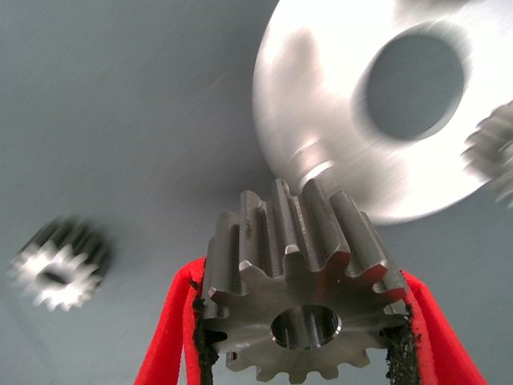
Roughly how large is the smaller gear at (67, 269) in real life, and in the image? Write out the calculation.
Actual size ≈ 4.5 cm
Endpoints: (34, 236), (91, 294)
Apparent size = √((91 − 34)² + (294 − 236)²) = 81 px
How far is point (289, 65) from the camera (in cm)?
13.2
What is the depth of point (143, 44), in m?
0.13
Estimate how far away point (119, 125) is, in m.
0.15
